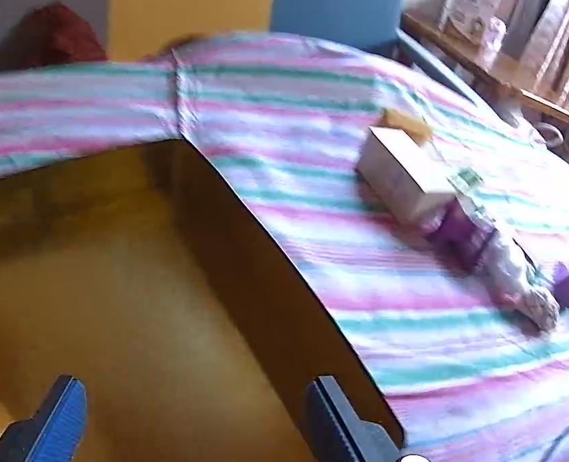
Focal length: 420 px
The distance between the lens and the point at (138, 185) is 317mm.
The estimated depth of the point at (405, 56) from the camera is 1027mm.
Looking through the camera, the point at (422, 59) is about 964mm away.
